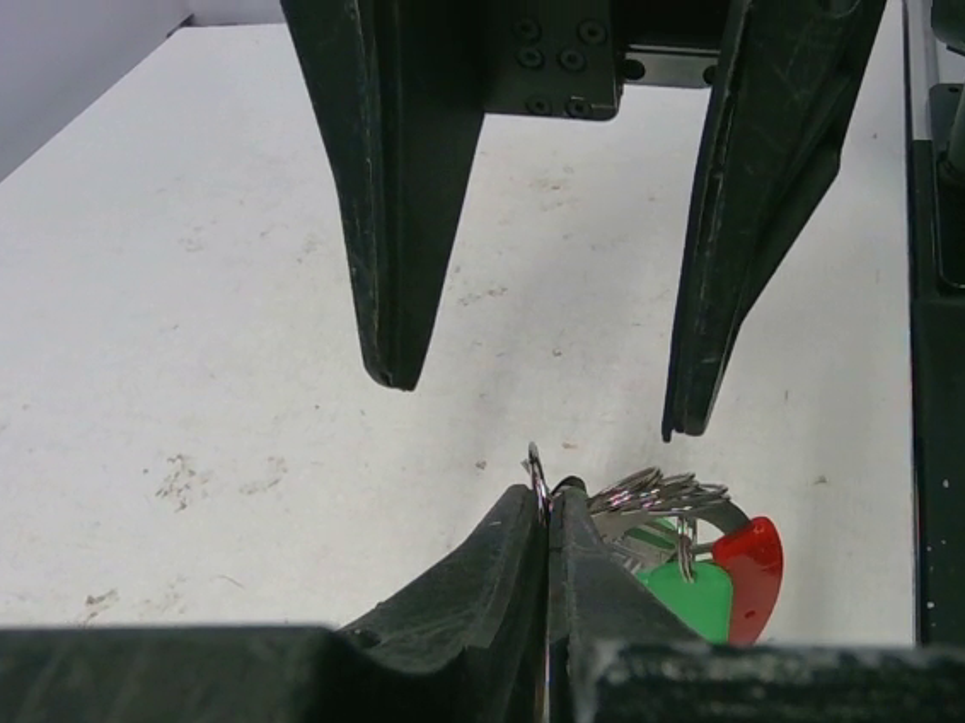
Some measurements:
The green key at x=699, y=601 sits 0.056 meters from the gripper's fingertips.
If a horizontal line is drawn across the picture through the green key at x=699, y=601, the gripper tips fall above it.
